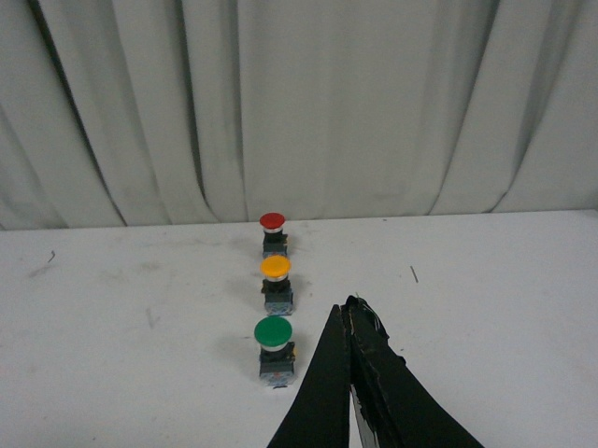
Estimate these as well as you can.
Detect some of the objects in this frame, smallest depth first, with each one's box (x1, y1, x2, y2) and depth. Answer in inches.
green push button: [254, 316, 292, 347]; 14.5 in
yellow push button: [261, 255, 292, 282]; 17.8 in
gray curtain: [0, 0, 598, 230]; 21.3 in
red push button: [260, 213, 285, 231]; 21.6 in

